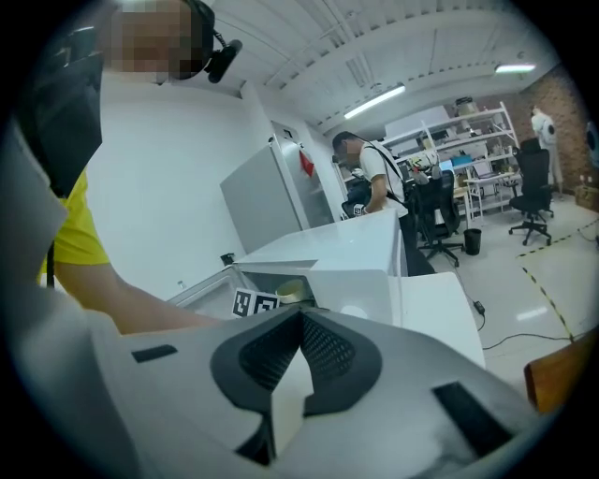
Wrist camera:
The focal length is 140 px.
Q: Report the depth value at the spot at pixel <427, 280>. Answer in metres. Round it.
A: The depth is 0.33 metres.
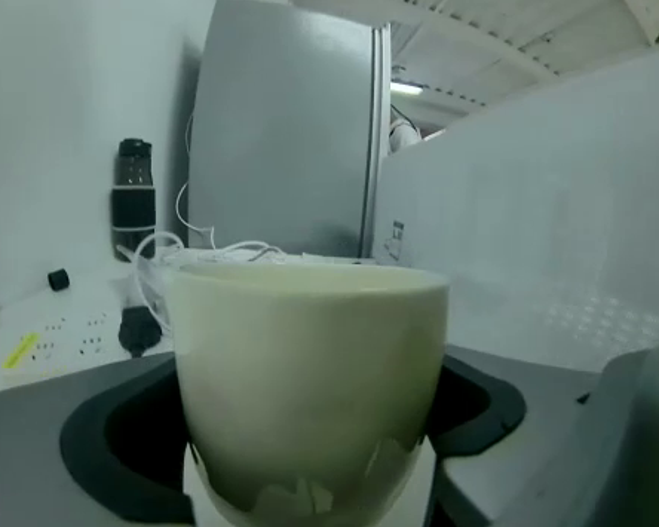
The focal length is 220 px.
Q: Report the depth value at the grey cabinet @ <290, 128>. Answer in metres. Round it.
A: The depth is 0.51 metres.
